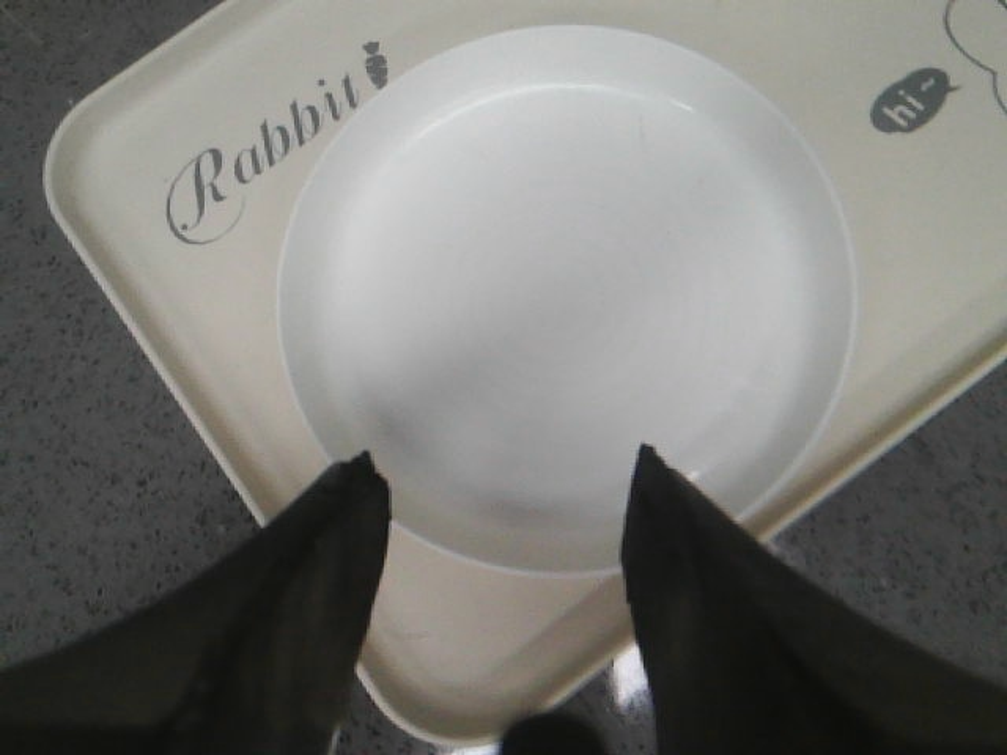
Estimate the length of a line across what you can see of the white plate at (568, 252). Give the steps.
Actual span ≈ 18.4 cm
Edge pixels: (301, 404), (829, 187)
Span in pixels = √((829 − 301)² + (404 − 187)²) = 571 px
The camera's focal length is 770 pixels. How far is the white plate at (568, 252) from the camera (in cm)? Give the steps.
Depth = focal length × actual span ÷ span in pixels = 770 × 18.4 ÷ 571 = 24.8 cm
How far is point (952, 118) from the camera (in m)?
0.263
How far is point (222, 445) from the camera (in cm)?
25.1
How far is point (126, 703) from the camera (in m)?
0.062
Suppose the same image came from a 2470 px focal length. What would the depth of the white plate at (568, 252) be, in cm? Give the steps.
Depth = focal length × actual span ÷ span in pixels = 2470 × 18.4 ÷ 571 = 79.6 cm
